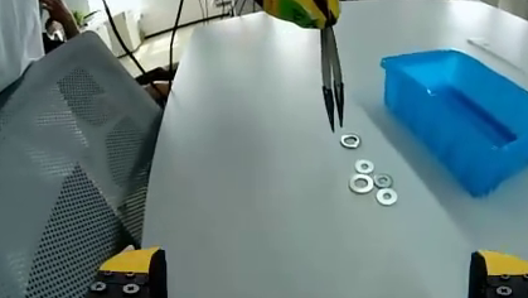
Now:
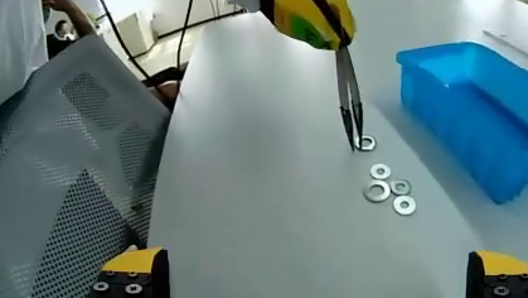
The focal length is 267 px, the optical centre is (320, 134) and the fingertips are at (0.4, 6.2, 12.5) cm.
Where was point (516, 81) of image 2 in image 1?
[494, 86]
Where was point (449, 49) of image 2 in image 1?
[432, 56]
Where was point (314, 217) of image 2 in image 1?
[302, 210]
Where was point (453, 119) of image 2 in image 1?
[433, 121]
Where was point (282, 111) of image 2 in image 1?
[270, 112]
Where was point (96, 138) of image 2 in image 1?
[86, 135]
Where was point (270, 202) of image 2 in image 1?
[260, 197]
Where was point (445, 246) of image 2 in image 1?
[428, 238]
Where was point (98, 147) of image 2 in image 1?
[88, 144]
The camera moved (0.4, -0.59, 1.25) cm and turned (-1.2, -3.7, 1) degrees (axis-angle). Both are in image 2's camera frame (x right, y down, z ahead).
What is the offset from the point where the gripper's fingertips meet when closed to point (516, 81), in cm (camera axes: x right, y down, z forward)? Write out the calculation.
Same point in image 1: (494, 86)
Lens distortion: too large to triangulate
Estimated depth: about 22.0 cm
Right of the camera: about 20.4 cm
Down from the camera: about -5.5 cm
Offset = (right, down, depth) - fingertips = (20.4, -5.5, 22.0) - (0.4, 6.2, 12.5) = (20.0, -11.7, 9.5) cm
Between the fingers? no
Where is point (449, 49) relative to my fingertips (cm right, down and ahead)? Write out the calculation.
Same point in image 1: (432, 56)
Lens distortion: too large to triangulate
Estimated depth: about 25.9 cm
Right of the camera: about 14.2 cm
Down from the camera: about -9.3 cm
Offset = (right, down, depth) - fingertips = (14.2, -9.3, 25.9) - (0.4, 6.2, 12.5) = (13.8, -15.5, 13.4) cm
Between the fingers? no
